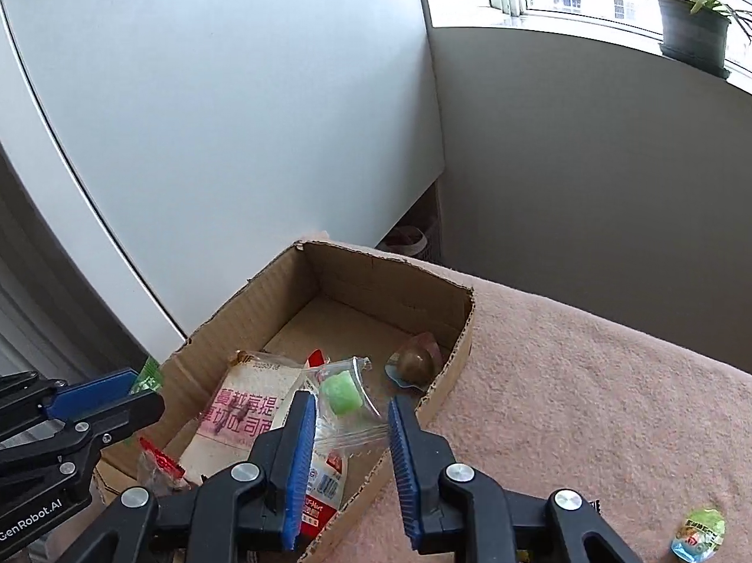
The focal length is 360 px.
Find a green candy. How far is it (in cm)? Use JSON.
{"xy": [337, 389], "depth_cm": 11.6}
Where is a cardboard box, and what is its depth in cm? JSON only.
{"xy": [344, 302], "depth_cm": 32.5}
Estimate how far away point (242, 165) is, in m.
0.337
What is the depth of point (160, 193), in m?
0.274
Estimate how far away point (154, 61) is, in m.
0.217
